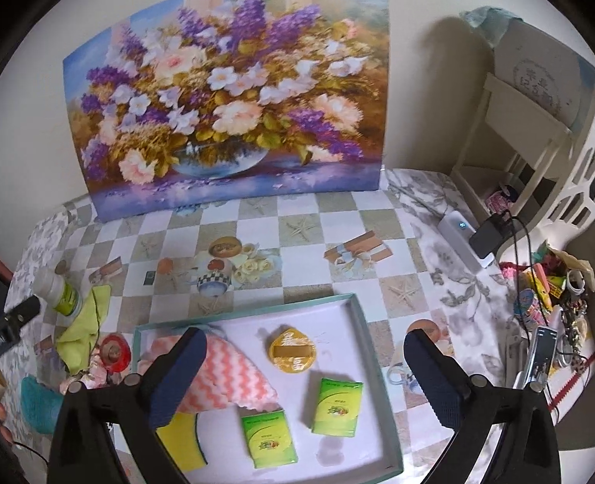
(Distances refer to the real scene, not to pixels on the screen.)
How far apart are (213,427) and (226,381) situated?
0.248 feet

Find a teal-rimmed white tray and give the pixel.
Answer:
(370, 337)

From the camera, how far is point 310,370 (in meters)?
0.24

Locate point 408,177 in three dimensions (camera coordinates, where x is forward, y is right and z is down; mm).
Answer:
(452, 233, -140)

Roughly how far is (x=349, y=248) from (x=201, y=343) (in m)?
0.28

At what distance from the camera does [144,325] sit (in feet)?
0.80

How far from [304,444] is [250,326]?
0.16 m

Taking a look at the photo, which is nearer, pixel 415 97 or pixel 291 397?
pixel 291 397

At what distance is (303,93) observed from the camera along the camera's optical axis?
311 mm

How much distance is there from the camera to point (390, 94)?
37.1 cm

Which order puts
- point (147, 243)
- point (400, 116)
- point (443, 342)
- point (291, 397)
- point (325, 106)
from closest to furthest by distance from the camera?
1. point (291, 397)
2. point (443, 342)
3. point (325, 106)
4. point (147, 243)
5. point (400, 116)

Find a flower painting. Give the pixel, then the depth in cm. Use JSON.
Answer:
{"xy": [229, 102], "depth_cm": 31.0}

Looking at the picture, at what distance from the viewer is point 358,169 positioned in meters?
0.39

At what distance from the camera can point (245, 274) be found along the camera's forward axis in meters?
0.32

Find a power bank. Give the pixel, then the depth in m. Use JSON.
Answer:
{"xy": [463, 238], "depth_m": 0.324}

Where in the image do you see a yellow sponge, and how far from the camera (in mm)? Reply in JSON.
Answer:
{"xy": [182, 443], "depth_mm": 159}

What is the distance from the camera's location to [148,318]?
28.1 cm

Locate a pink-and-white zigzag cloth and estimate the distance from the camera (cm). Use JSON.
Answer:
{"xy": [229, 378], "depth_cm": 20.7}

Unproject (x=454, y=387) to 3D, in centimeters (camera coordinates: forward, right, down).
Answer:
(5.5, 5.3, 4.8)

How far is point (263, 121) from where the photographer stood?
334 mm

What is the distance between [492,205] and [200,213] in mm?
691
